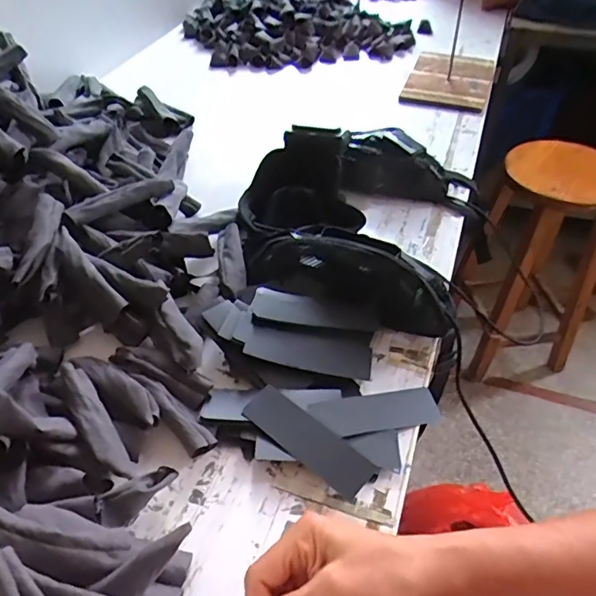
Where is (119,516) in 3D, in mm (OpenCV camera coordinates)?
(-166, 204, 493)

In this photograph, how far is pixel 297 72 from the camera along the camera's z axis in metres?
1.283

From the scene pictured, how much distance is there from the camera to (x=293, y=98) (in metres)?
1.318

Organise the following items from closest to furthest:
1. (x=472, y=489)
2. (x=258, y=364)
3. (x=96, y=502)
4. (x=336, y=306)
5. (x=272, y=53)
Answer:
(x=96, y=502)
(x=258, y=364)
(x=336, y=306)
(x=472, y=489)
(x=272, y=53)

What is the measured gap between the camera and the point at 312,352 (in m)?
0.620

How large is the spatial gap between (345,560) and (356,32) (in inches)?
51.48

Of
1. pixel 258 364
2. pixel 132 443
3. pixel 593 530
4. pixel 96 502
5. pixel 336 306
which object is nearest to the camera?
pixel 593 530

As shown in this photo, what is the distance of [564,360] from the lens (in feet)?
5.219

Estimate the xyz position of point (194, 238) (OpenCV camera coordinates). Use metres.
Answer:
(-0.139, -0.079, 0.707)

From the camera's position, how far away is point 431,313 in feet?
2.131

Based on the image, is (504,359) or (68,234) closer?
(68,234)

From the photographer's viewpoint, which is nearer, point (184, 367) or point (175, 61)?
point (184, 367)

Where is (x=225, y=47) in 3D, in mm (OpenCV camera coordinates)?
(-179, -615, 1299)

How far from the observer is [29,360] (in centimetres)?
58.1

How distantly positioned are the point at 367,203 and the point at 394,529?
21.52 inches

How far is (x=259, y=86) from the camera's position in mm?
1306

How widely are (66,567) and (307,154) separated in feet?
2.153

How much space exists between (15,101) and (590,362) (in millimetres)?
1564

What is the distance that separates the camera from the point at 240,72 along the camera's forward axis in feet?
4.259

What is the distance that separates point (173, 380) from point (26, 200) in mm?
355

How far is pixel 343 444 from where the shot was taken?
546mm

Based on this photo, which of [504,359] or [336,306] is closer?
[336,306]

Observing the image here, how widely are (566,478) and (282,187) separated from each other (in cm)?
111.1
